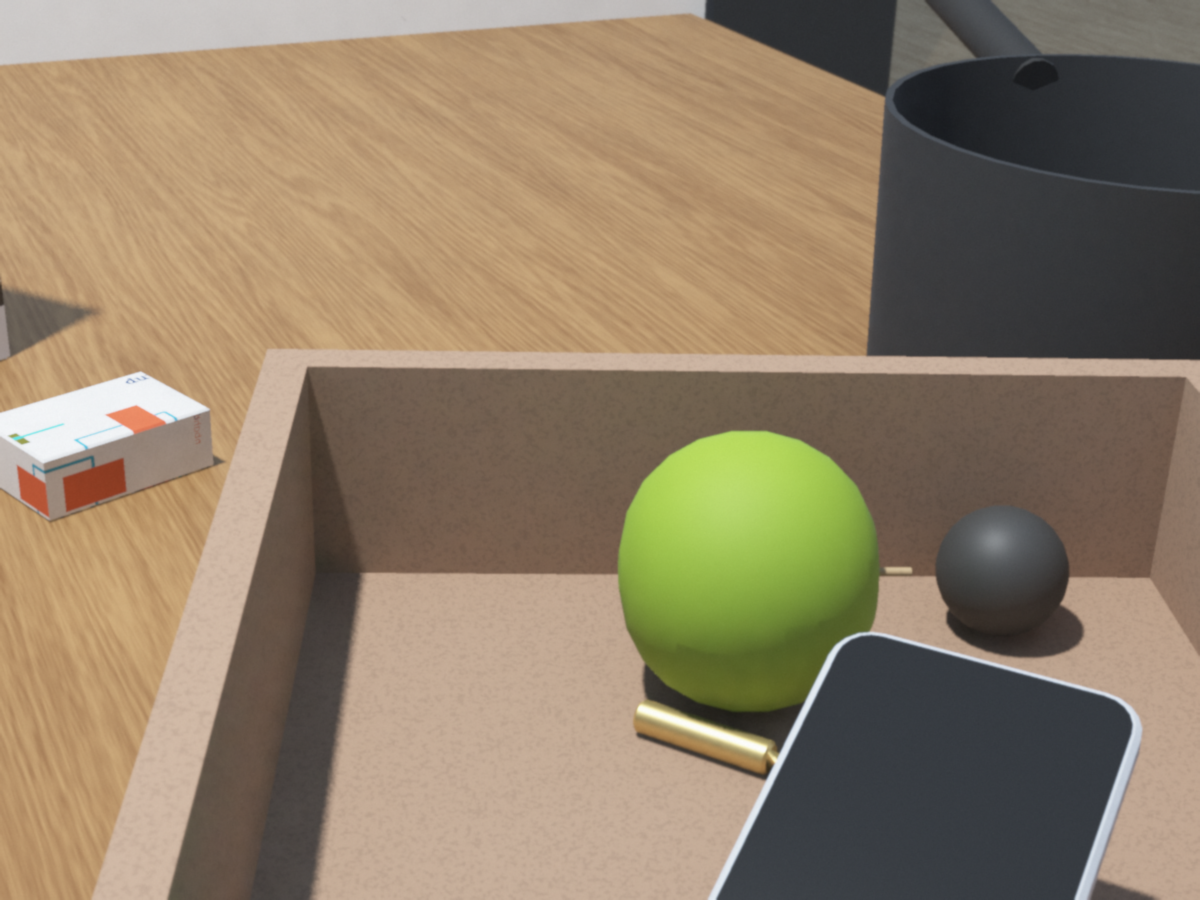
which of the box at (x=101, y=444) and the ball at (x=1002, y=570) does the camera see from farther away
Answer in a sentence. The box is more distant.
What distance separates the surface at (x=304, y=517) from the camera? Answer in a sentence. The camera is 557 mm from the surface at (x=304, y=517).
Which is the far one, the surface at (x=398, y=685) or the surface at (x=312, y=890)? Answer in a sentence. The farther one is the surface at (x=398, y=685).
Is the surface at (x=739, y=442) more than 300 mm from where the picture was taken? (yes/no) Yes.
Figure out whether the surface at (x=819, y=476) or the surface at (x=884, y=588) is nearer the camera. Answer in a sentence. I'd say the surface at (x=819, y=476).
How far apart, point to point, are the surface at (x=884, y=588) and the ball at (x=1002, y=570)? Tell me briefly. Somewhere around 56 mm.
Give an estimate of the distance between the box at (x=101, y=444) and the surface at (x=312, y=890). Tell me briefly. roughly 232 mm
